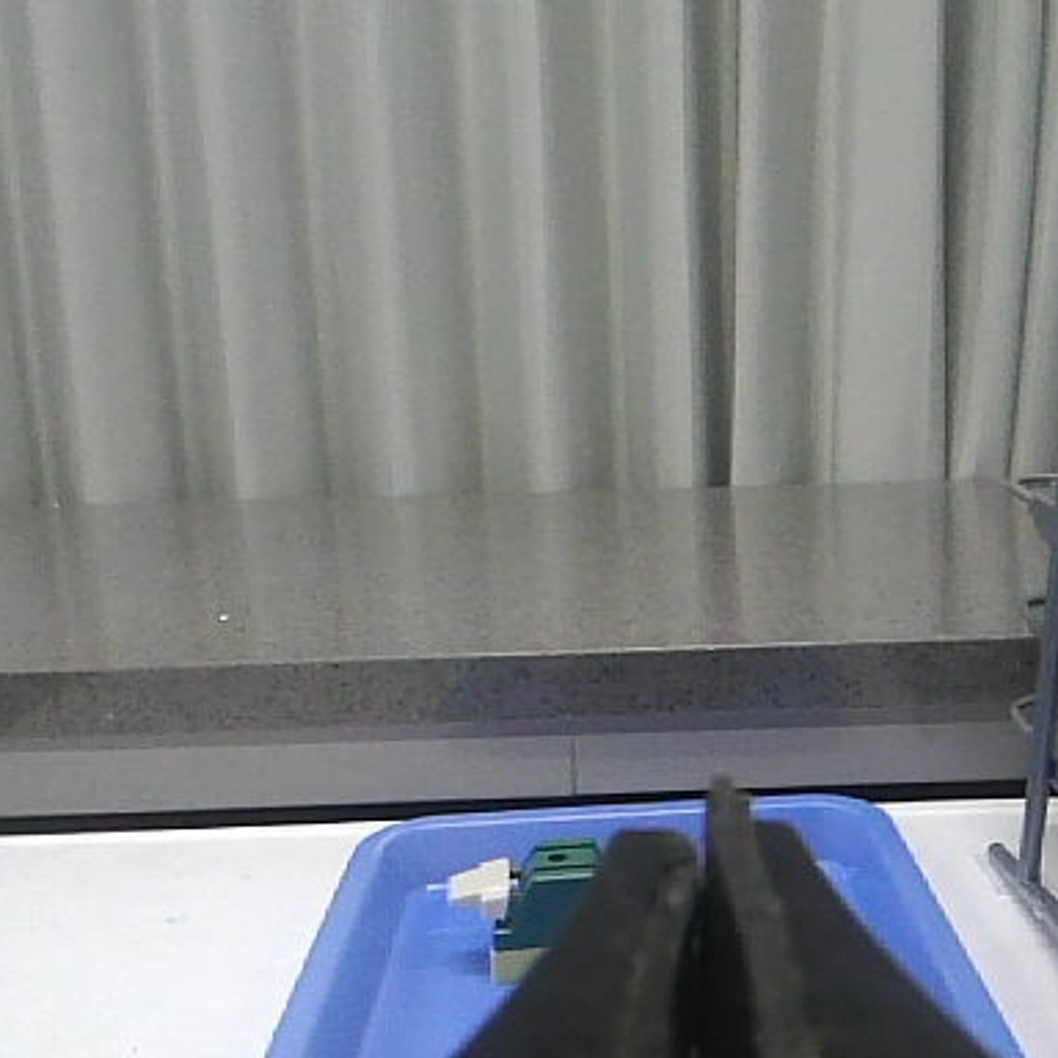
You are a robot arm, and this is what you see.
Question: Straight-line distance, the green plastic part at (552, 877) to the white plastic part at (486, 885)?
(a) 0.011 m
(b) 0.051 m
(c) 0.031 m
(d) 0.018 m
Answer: (c) 0.031 m

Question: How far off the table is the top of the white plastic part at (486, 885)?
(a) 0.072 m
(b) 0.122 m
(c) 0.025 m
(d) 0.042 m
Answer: (d) 0.042 m

